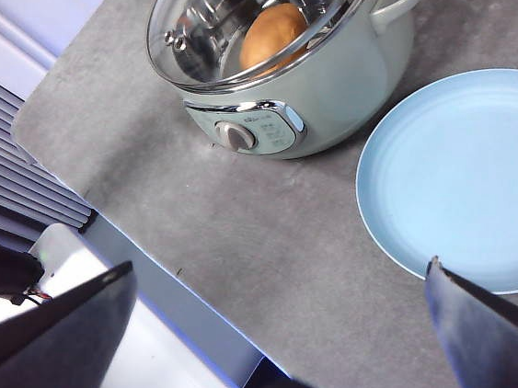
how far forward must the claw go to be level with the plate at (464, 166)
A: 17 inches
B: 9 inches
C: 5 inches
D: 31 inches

B

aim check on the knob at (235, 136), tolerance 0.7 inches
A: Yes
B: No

B

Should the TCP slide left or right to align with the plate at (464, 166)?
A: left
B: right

B

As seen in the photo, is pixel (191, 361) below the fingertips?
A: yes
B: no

A

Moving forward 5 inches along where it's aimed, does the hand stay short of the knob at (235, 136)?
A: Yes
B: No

A

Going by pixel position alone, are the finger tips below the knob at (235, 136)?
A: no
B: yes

B

